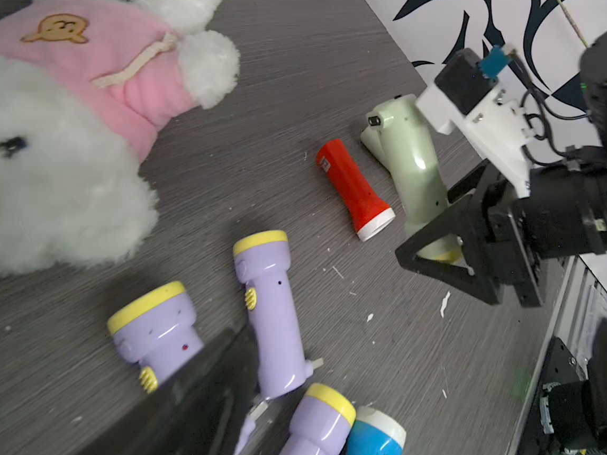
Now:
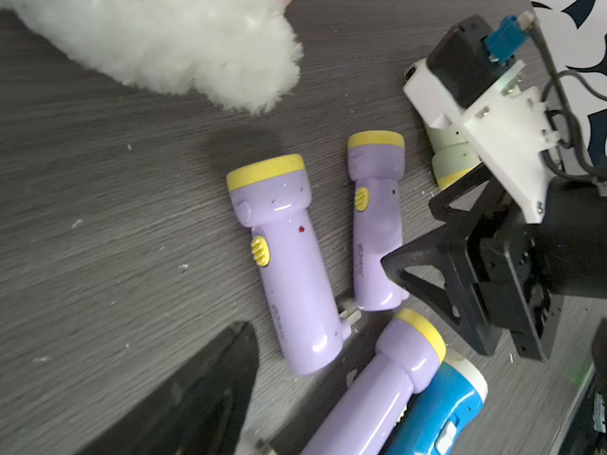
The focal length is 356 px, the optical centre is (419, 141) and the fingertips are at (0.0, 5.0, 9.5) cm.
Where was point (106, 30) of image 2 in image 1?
out of view
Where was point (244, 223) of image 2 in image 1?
[130, 359]
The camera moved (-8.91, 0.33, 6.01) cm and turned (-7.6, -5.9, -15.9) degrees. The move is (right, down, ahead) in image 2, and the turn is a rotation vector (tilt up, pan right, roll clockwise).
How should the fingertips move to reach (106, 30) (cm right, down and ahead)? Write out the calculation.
Same point in image 1: out of view, so can't triangulate
Depth by eye ≈ 14.9 cm
Right of the camera ≈ -13.2 cm
Down from the camera ≈ -4.4 cm
Offset = (right, down, depth) − fingertips = (-13.2, -4.4, 14.9) − (0.0, 5.0, 9.5) = (-13.2, -9.4, 5.4) cm
Would the fingertips close on that exact spot? no
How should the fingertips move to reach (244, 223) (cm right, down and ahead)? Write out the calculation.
Same point in image 1: (130, 359)
Lens distortion: small
With the camera's turn undone = (130, 359) rotated by (7.6, 5.9, 15.9) degrees = (163, 216)
Disparity in x = 163 − 244 = -81 px
Pixels from centre = 163 − 419 = -256 px
Depth = (focal length × move right − pixels from centre × move ahead) / disparity = (356 × (-8.91) − (-256) × 6.01) / (-81) = (-3171.96 − (-1538.56)) / (-81) = -1633.4 / (-81) = 20.2 cm
Right of the camera ≈ -9.9 cm
Down from the camera ≈ 4.4 cm
Offset = (right, down, depth) − fingertips = (-9.9, 4.4, 20.2) − (0.0, 5.0, 9.5) = (-9.9, -0.6, 10.7) cm
Would the fingertips close on that exact spot? no
